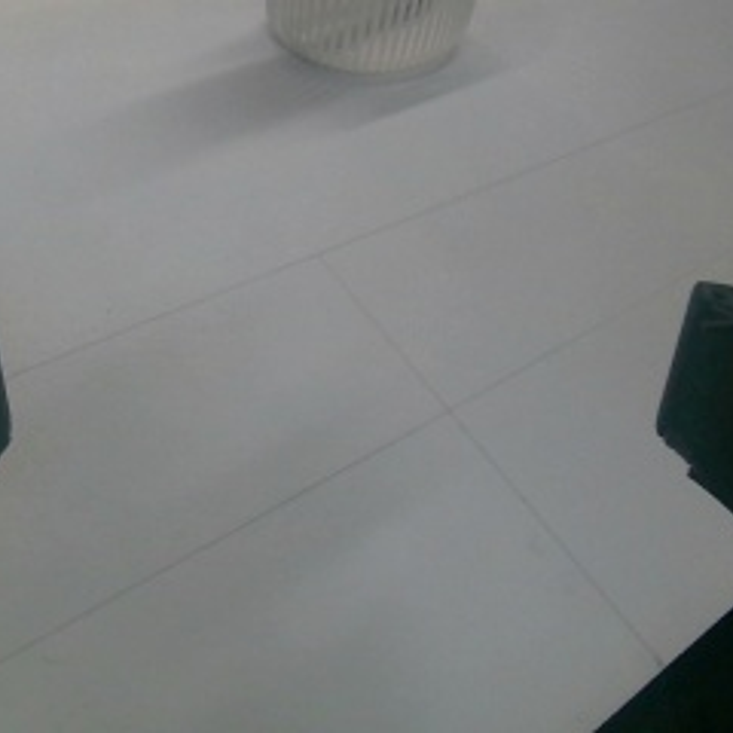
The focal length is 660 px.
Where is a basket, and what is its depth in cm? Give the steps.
Position in the image: (374, 35)
Opposite edges: (273, 38), (462, 38)
Span in pixels = 462 − 273 = 189 px
Actual span ≈ 11.0 cm
Distance from the camera = focal length × actual span ÷ span in pixels = 660 × 11.0 ÷ 189 = 38.4 cm
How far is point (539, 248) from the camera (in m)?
0.312
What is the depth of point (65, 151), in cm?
32.0
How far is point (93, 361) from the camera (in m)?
0.251
